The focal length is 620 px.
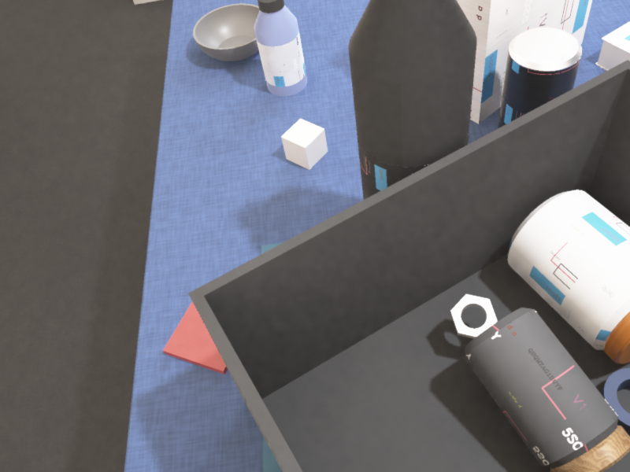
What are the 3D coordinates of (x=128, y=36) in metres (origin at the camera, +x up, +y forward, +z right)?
(0.657, 2.044, -0.613)

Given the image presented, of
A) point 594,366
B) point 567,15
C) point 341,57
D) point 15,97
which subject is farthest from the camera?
point 15,97

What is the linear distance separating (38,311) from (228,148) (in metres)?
0.876

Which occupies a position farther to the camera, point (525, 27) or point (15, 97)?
point (15, 97)

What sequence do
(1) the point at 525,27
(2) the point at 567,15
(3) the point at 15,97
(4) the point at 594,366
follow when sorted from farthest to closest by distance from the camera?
(3) the point at 15,97 → (2) the point at 567,15 → (1) the point at 525,27 → (4) the point at 594,366

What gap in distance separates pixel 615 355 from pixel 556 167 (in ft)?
0.526

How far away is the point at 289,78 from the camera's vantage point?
761mm

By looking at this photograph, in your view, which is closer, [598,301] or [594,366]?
[598,301]

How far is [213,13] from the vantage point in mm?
857

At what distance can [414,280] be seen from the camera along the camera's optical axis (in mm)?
528

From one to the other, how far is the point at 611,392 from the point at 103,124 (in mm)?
1601

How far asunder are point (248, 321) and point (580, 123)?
0.306 meters

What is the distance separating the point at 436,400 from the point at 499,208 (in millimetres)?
168

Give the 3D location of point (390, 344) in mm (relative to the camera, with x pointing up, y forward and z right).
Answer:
(-96, 545, 67)

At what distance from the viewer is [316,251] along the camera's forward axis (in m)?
0.428

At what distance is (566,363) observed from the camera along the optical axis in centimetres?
43.6

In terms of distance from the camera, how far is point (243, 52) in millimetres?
805

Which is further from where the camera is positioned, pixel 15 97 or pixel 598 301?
pixel 15 97

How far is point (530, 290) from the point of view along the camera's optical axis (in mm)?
560

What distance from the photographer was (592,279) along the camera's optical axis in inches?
18.50

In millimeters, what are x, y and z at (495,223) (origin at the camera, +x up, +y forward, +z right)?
(11, 536, 156)

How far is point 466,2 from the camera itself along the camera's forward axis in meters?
0.611

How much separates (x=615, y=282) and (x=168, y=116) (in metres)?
0.554
